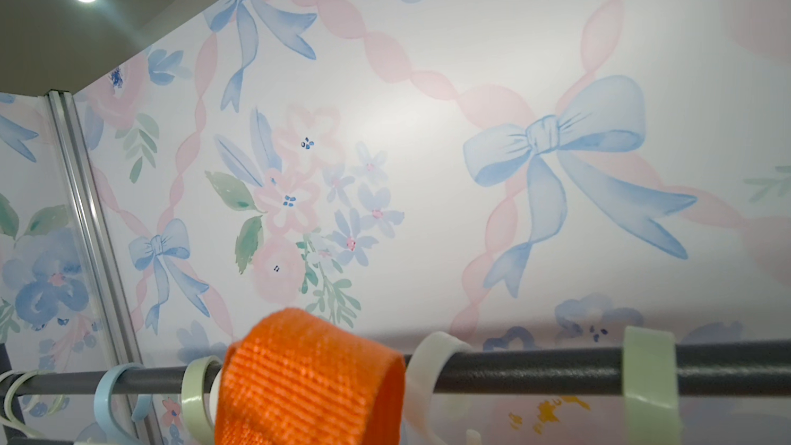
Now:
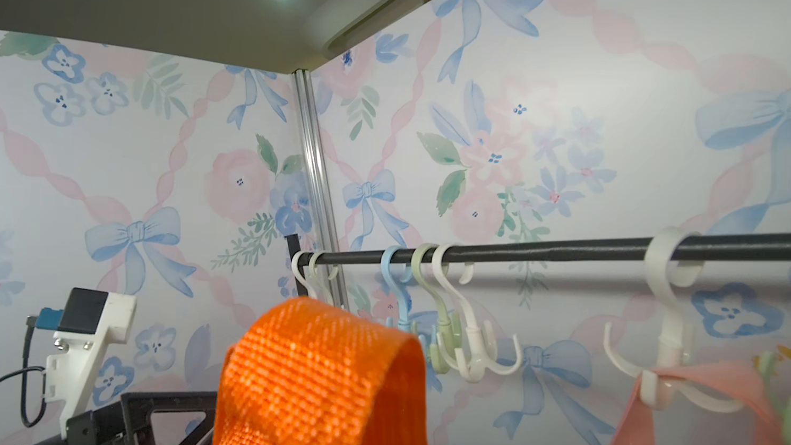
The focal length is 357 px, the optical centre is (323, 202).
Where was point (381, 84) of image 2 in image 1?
[160, 111]
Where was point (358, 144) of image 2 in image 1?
[141, 187]
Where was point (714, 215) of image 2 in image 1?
[491, 255]
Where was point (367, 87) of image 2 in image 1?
[143, 115]
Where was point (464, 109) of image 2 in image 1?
[251, 142]
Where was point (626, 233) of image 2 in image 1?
[421, 280]
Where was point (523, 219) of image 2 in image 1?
[324, 271]
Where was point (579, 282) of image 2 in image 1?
[385, 340]
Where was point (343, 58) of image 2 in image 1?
[111, 78]
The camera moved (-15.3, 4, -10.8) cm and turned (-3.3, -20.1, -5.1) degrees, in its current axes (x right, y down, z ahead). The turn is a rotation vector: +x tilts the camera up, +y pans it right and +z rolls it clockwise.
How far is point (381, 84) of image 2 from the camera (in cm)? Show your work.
Match in image 1: (160, 111)
Lens distortion: small
Without the rotation = (160, 111) rotated by (3.3, 20.1, 5.1) degrees = (302, 89)
Parallax in x = 302 - 381 = -79 px
Pixels from centre = 302 - 323 = -21 px
Depth = (focal length × move right - pixels from centre × move ahead) / parallax = (357 × (-15.3) - (-21) × (-10.8)) / (-79) = (-5462.1 - 226.8) / (-79) = -5688.9 / (-79) = 72.0 cm
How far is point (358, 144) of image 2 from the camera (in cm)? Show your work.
Match in image 1: (141, 187)
Lens distortion: small
Without the rotation = (141, 187) rotated by (3.3, 20.1, 5.1) degrees = (282, 159)
Parallax in x = 282 - 358 = -76 px
Pixels from centre = 282 - 323 = -41 px
Depth = (focal length × move right - pixels from centre × move ahead) / parallax = (357 × (-15.3) - (-41) × (-10.8)) / (-76) = (-5462.1 - 442.8) / (-76) = -5904.9 / (-76) = 77.7 cm
